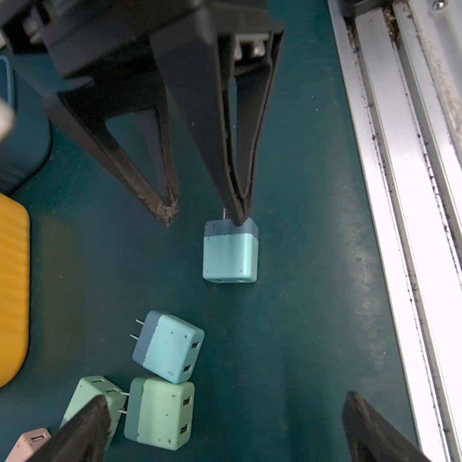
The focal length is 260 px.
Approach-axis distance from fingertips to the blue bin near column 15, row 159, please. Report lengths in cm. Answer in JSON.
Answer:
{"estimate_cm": 28.4}
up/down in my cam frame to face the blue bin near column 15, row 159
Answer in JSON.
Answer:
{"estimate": "up"}
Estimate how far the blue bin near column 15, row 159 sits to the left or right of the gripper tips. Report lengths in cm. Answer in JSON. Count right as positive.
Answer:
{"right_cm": -27.2}
